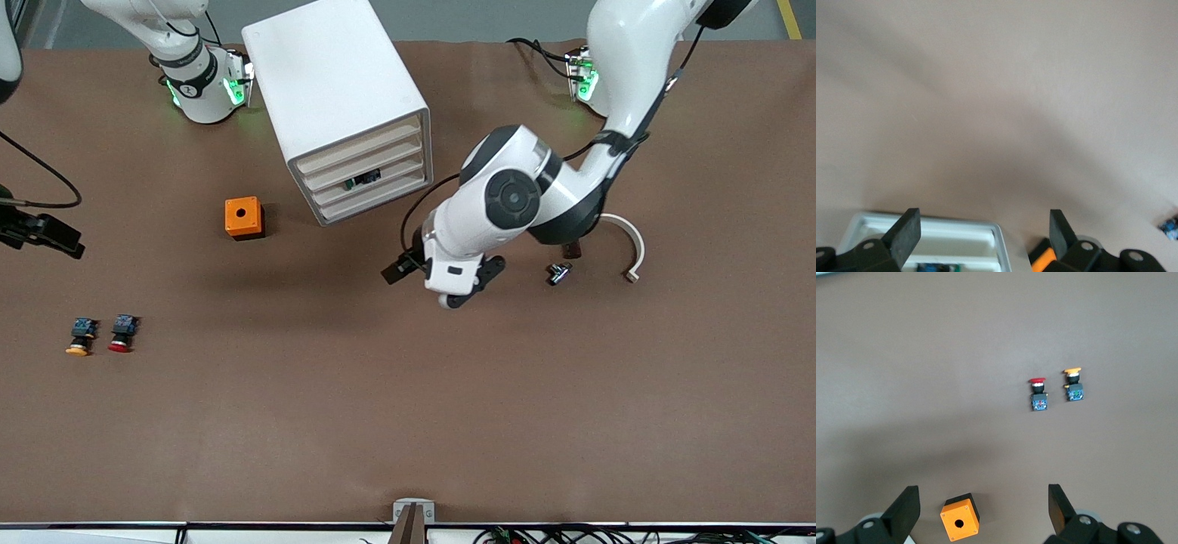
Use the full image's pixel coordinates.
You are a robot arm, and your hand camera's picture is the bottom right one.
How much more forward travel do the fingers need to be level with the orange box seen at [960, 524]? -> 33.6 cm
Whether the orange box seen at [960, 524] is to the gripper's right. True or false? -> false
